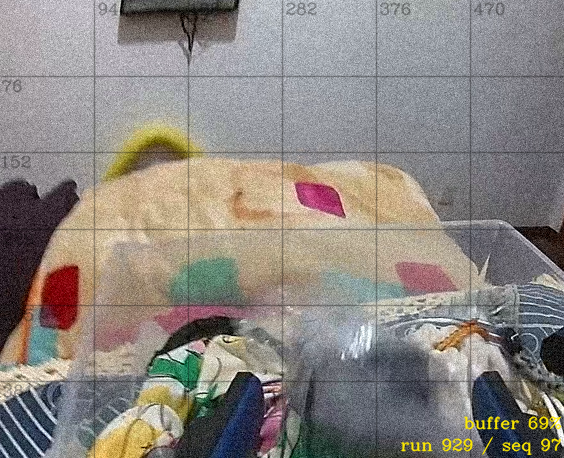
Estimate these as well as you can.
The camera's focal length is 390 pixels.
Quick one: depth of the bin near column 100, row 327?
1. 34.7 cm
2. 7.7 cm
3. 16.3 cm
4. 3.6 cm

3.

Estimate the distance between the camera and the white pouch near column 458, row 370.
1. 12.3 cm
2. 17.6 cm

1.

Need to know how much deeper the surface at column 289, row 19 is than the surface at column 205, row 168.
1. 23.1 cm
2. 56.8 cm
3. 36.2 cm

2.

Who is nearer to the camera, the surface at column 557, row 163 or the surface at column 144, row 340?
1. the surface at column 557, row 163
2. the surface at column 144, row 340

2.

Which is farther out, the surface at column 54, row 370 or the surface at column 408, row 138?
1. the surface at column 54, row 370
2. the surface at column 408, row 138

2.

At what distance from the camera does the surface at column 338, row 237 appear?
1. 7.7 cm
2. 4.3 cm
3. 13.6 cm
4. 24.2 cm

4.

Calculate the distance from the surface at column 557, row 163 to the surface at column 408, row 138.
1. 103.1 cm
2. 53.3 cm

1.

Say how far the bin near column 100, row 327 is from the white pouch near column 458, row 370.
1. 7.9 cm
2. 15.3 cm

2.

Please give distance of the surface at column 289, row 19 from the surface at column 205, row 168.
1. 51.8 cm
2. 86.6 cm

2.

